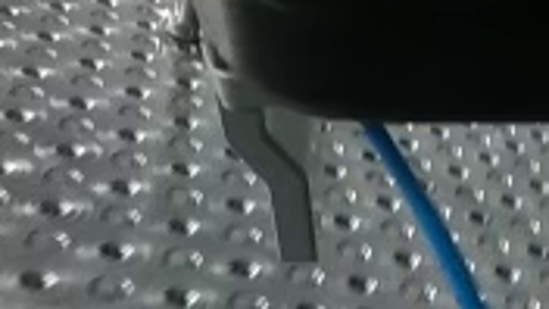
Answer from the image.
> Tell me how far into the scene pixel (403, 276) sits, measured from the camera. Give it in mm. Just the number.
231
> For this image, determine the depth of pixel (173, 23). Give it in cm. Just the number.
33.6
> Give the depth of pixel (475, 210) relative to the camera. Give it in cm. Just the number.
27.1
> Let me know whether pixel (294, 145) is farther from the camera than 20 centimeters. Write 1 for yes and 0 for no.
0
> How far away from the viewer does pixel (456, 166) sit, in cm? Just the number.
29.5
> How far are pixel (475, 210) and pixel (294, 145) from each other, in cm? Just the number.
13.0
